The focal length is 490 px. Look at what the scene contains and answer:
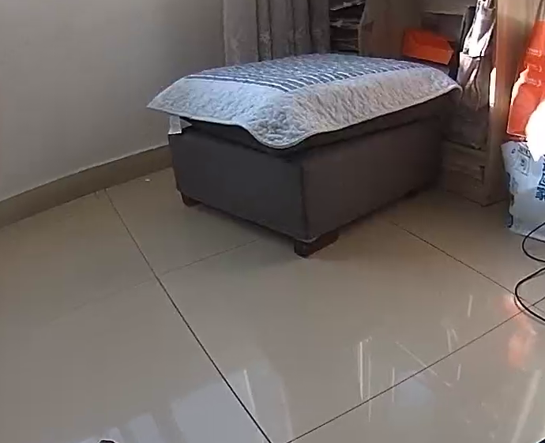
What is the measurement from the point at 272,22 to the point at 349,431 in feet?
4.36

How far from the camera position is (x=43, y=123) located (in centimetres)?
157.0

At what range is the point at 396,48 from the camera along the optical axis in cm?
164.8

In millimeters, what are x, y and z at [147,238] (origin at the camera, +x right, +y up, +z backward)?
(-343, -40, -1309)

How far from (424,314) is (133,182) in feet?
3.97

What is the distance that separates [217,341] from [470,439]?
1.582 ft

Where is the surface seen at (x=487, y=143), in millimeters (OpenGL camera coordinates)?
(562, 226, -1205)

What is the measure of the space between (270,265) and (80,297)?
45.6cm

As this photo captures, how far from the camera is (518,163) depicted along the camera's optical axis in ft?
3.65

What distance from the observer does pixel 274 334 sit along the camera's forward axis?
0.88 meters

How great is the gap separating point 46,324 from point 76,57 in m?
0.98

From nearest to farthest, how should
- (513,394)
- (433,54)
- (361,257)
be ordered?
(513,394)
(361,257)
(433,54)

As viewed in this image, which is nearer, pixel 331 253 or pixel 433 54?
pixel 331 253

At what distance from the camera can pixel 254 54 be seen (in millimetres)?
1569

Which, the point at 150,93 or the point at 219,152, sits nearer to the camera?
the point at 219,152

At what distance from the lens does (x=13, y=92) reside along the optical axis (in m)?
1.48

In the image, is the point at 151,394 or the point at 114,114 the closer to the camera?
the point at 151,394

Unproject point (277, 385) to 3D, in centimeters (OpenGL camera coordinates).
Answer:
(0.6, -26.4, -75.7)

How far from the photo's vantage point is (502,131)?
1.18 m

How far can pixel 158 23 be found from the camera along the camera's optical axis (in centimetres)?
163.5

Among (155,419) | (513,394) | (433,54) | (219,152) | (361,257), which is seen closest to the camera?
(513,394)

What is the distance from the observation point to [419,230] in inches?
46.08

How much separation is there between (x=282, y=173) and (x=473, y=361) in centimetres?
55.3
